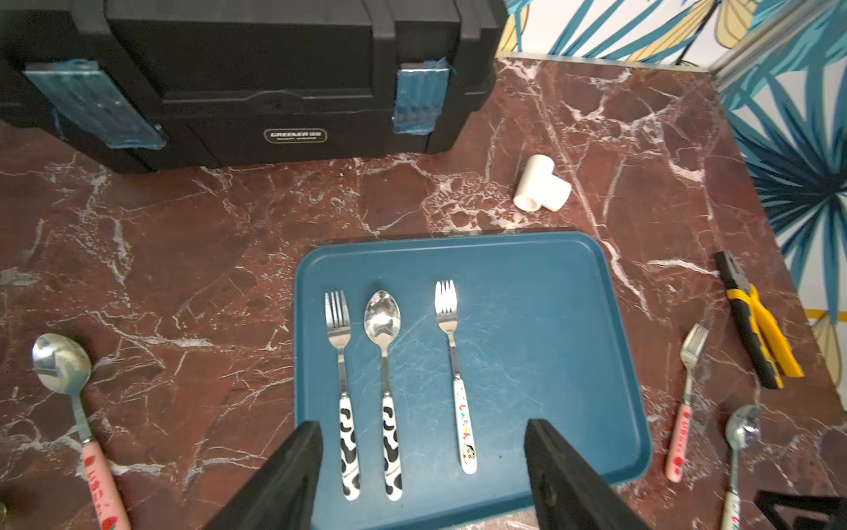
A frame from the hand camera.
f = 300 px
### Gripper-to-pink strawberry handle at pixel <95, 473> alignment offset, please.
A. left 27 cm / up 17 cm
B. right 27 cm / down 17 cm
C. right 27 cm / up 17 cm
D. left 27 cm / down 17 cm
D

### In the direction the gripper is pointing, how far off is the spoon at pixel <380, 312>?
A. 9 cm
B. 80 cm
C. 19 cm
D. 39 cm
C

### How far must the jaws travel forward to reach the level of the pink strawberry handle at pixel <95, 473>?
A. 14 cm
B. 5 cm
C. 8 cm
D. 22 cm
C

### Which way should I jog the tool to line it up with the blue tray at pixel <545, 357>, left or right?
A. right
B. left
A

### I need the distance between the fingertips and the fork at pixel <445, 289>.
A. 13 cm
B. 48 cm
C. 25 cm
D. 7 cm
C

### find the forward offset of the blue tray at pixel <545, 357> from the fingertips along the gripper's axis
A. 20 cm
B. 33 cm
A

### What direction, left or right, puts the gripper in line with the spoon at pixel <380, 312>?
A. right
B. left
B

